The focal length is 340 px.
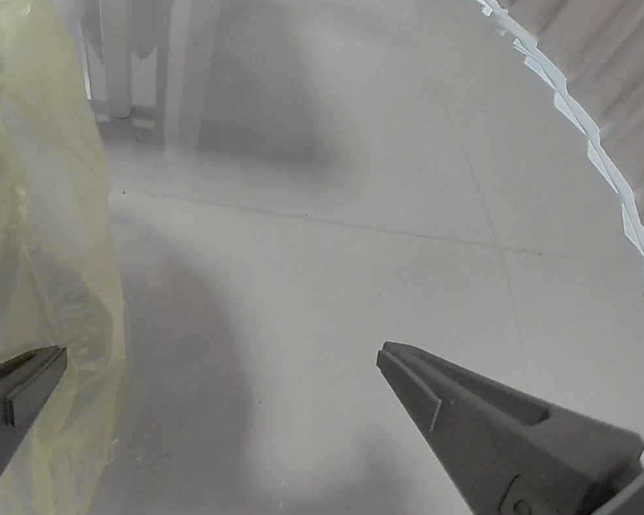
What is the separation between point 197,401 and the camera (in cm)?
25.6

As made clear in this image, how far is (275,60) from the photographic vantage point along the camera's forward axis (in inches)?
18.01

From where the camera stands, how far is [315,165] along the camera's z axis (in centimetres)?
40.0

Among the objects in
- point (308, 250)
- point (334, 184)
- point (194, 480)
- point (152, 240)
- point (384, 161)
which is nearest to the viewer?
point (194, 480)

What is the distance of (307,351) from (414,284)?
0.488ft

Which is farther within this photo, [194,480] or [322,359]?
[322,359]

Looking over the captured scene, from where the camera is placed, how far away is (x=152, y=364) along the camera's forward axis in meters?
0.250

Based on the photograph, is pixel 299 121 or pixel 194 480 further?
pixel 299 121

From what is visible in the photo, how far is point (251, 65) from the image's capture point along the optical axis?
43.2 cm

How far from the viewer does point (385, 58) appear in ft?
1.932

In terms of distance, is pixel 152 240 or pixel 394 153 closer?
pixel 152 240

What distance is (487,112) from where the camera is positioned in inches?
25.98

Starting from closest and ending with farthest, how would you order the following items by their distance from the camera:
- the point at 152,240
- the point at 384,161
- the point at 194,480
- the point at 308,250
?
the point at 194,480 < the point at 152,240 < the point at 308,250 < the point at 384,161

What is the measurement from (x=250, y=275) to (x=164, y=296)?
0.081 meters

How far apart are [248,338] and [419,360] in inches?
8.64

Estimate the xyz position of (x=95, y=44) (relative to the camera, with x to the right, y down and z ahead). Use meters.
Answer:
(-0.304, -0.293, 0.335)

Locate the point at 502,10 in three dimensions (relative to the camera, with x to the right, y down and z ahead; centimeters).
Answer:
(82.8, -94.8, 115.8)

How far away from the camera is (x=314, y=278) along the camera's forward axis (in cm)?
34.2

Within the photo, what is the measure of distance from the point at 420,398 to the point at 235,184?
0.301 metres

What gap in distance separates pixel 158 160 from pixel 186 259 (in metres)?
0.116

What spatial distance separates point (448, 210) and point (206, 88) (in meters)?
0.362

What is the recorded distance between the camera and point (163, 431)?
0.775 ft

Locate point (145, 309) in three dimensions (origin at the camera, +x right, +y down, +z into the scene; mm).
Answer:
(-144, 49, 261)
